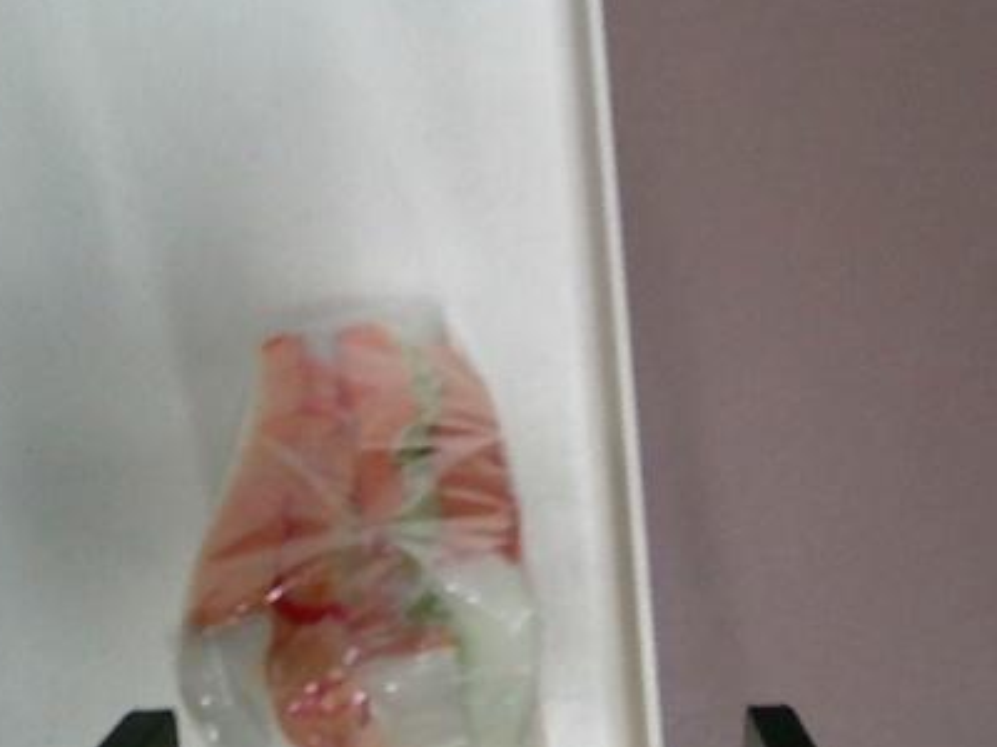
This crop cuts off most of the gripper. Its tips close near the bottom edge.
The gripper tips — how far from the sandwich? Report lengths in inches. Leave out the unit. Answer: 1.2
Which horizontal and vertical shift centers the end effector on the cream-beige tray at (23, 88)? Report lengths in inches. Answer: 4.3 to the left and 4.5 up
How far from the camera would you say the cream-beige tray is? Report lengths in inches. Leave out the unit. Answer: 8.7
